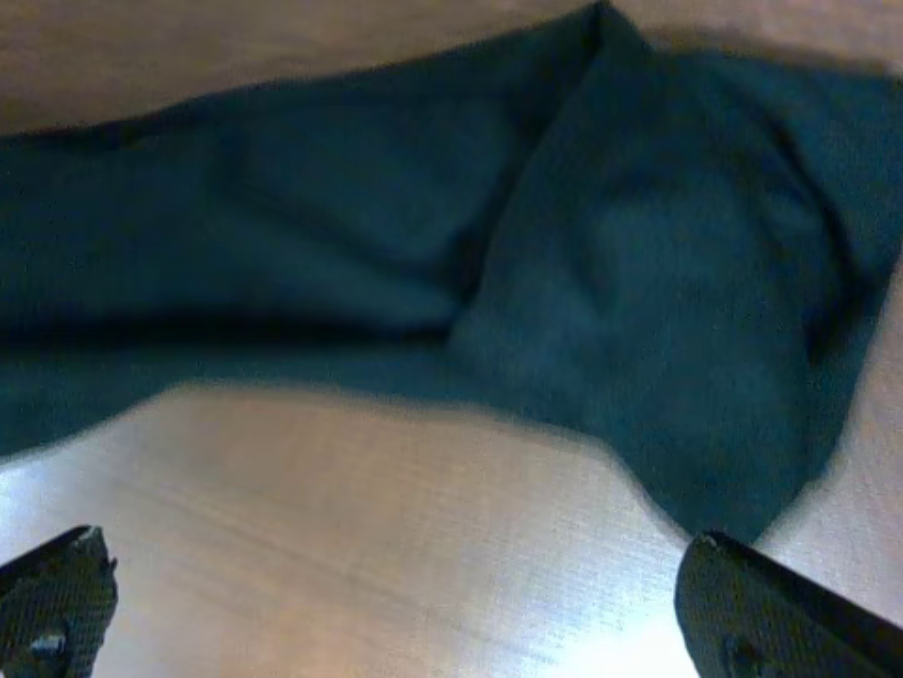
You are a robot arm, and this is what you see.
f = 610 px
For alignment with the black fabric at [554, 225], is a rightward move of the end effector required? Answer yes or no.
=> Yes.
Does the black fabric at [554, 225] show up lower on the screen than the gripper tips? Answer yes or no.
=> No.
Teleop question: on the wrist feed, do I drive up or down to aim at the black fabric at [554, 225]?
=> Up.
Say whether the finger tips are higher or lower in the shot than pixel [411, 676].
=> Higher.
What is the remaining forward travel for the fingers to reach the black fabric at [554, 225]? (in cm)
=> About 11.9 centimeters.
